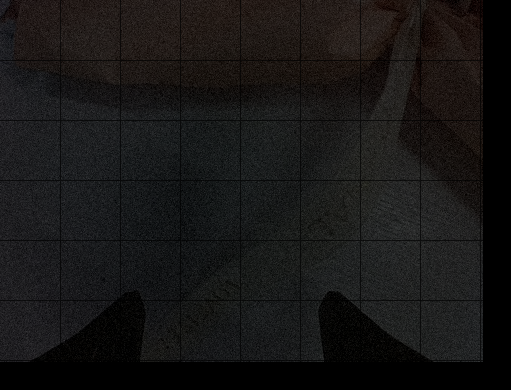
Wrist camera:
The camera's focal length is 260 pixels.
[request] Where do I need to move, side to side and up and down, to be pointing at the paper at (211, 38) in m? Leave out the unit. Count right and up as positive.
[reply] (-0.010, +0.097)
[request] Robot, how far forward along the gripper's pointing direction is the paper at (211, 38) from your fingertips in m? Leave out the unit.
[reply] 0.041
